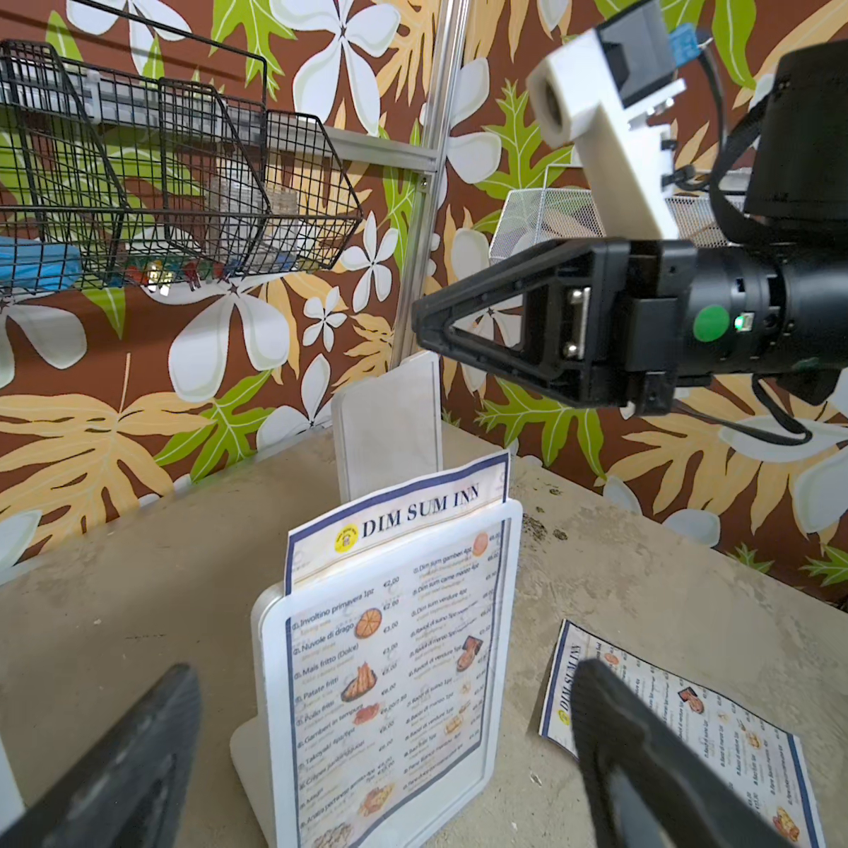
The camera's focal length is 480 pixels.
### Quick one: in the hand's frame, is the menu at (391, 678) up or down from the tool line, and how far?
down 142mm

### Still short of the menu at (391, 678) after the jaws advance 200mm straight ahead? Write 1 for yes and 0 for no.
0

